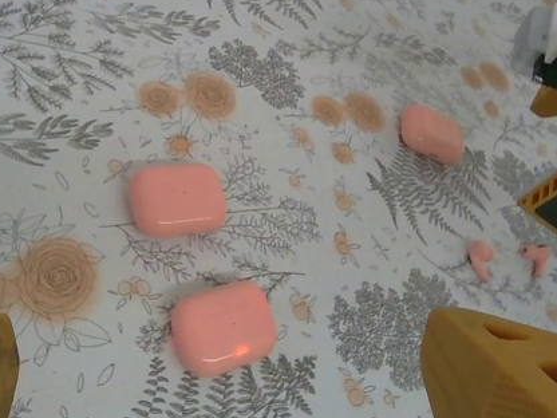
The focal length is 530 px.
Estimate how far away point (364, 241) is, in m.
0.386
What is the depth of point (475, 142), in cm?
49.8
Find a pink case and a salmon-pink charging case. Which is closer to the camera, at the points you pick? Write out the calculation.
Pink case: at (224, 328), depth ~ 28.9 cm
Salmon-pink charging case: at (433, 134), depth ~ 44.3 cm
Depths: 28.9 < 44.3
Closer to the camera: pink case
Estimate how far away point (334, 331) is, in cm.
33.9
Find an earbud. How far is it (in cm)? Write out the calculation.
Pixel: (480, 252)
Edges: (480, 240), (480, 277)
Size in the image = 277 - 240 = 37 px
Real size ~ 2.9 cm
Depth = focal length * real size / size in the image = 530 * 2.9 / 37 = 41.5 cm
